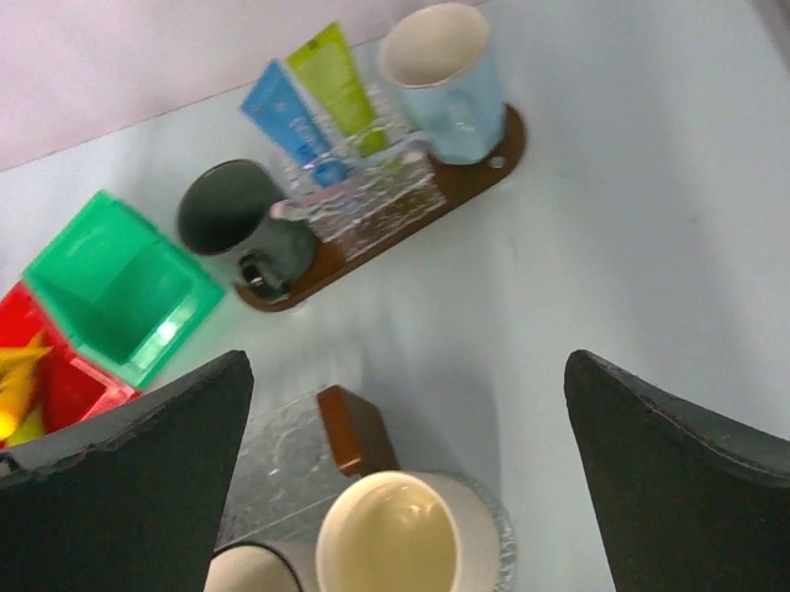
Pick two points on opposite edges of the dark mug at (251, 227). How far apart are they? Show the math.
Physical size ≈ 11.8 cm
Opposite edges: (192, 183), (307, 269)
Size in pixels = √((307 − 192)² + (269 − 183)²) = 144 px
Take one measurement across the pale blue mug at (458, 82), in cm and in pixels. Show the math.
Physical size ≈ 7.5 cm
Opposite edges: (395, 95), (496, 76)
Size in pixels = √((496 − 395)² + (95 − 76)²) = 103 px
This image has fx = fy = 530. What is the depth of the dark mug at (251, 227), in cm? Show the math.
Distance from the camera = focal length × physical size ÷ size in pixels = 530 × 11.8 ÷ 144 = 43.4 cm
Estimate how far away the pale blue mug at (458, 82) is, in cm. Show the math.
Distance from the camera = focal length × physical size ÷ size in pixels = 530 × 7.5 ÷ 103 = 38.6 cm
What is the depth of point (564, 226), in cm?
43.4
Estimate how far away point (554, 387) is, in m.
0.388
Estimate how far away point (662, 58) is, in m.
0.466
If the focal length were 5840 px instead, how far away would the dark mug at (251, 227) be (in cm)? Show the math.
Distance from the camera = focal length × physical size ÷ size in pixels = 5840 × 11.8 ÷ 144 = 478.6 cm
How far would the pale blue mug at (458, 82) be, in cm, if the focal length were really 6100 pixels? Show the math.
Distance from the camera = focal length × physical size ÷ size in pixels = 6100 × 7.5 ÷ 103 = 444.2 cm
